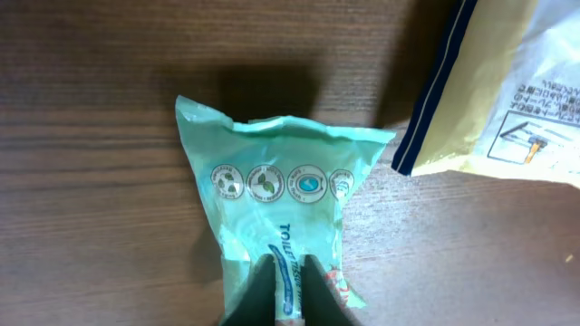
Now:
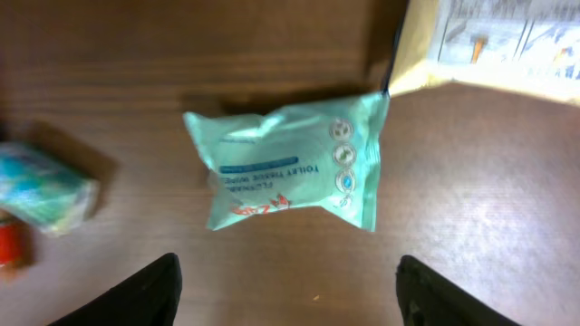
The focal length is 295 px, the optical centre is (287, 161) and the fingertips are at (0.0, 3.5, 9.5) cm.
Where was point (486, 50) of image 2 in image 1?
[542, 153]
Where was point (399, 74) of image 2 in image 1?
[430, 158]
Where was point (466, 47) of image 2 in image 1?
[521, 147]
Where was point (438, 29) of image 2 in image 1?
[493, 122]
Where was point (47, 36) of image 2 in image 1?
out of view
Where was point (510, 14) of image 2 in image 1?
[576, 119]
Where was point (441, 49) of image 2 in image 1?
[494, 144]
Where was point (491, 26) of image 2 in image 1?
[554, 129]
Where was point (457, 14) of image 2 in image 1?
[518, 110]
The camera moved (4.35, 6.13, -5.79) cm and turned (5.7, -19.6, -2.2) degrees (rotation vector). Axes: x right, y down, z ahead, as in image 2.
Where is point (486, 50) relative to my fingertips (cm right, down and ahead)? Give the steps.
In image 1: (542, 153)
Lens distortion: small
Corrected for the turn = (542, 153) rotated by (-5.7, 19.6, 2.2) degrees = (809, 204)
Shift in x = 809 - 486 = 323 px
Pixels from centre = 809 - 287 = 522 px
Depth = (focal length · move right - pixels from centre · move ahead) / shift = (295 · 4.35 - 522 · (-5.79)) / 323 = (1283.25 - (-3022.38)) / 323 = 4305.63 / 323 = 13.3 cm
Right of the camera ≈ 9.1 cm
Down from the camera ≈ -5.1 cm
Offset = (right, down, depth) - fingertips = (9.1, -5.1, 13.3) - (0.0, 3.5, 9.5) = (9.1, -8.6, 3.8) cm
Between the fingers? no
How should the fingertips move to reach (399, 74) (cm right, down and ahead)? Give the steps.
In image 1: (430, 158)
Lens distortion: small
Corrected for the turn = (430, 158) rotated by (-5.7, 19.6, 2.2) degrees = (588, 201)
Shift in x = 588 - 399 = 189 px
Pixels from centre = 588 - 287 = 301 px
Depth = (focal length · move right - pixels from centre · move ahead) / shift = (295 · 4.35 - 301 · (-5.79)) / 189 = (1283.25 - (-1742.79)) / 189 = 3026.04 / 189 = 16.0 cm
Right of the camera = (x - centre x) · depth / focal length = (399 - 287) · 16.0 / 295 = 6.1 cm
Down from the camera = (y - centre y) · depth / focal length = (74 - 161) · 16.0 / 295 = -4.7 cm
Offset = (right, down, depth) - fingertips = (6.1, -4.7, 16.0) - (0.0, 3.5, 9.5) = (6.1, -8.2, 6.5) cm
Between the fingers? no
